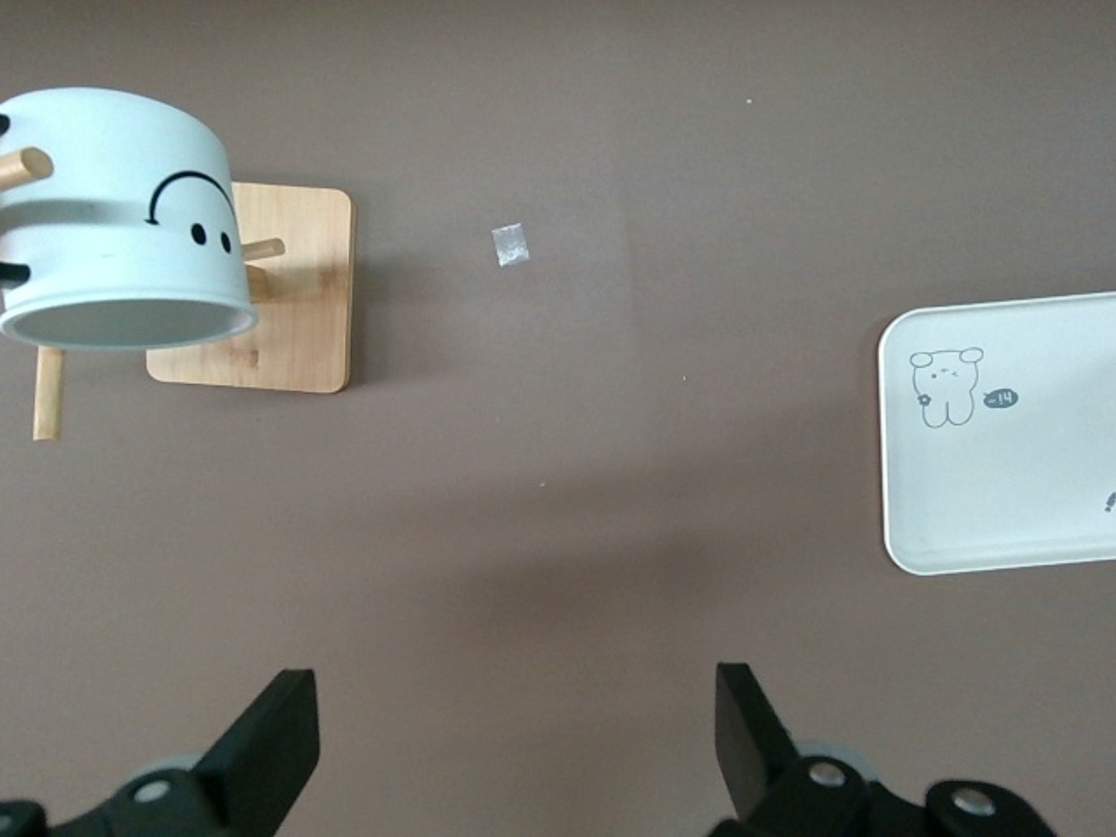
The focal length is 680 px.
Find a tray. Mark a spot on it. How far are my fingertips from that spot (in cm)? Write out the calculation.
Where the fingertips would meet: pixel (520, 681), depth: about 16.4 cm
Tray: pixel (998, 393), depth: about 54.6 cm
Forward = object depth - fingertip depth = 54.6 - 16.4 = 38.2 cm
Right of the fingertips: about 36.4 cm
Down from the fingertips: about -8.9 cm
Straight-line distance = sqrt(forward^2 + right^2 + down^2) = sqrt(38.2^2 + 36.4^2 + (-8.9)^2) = 53.5 cm
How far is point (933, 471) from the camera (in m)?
0.552
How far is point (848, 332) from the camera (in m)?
0.542
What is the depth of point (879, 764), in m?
0.582
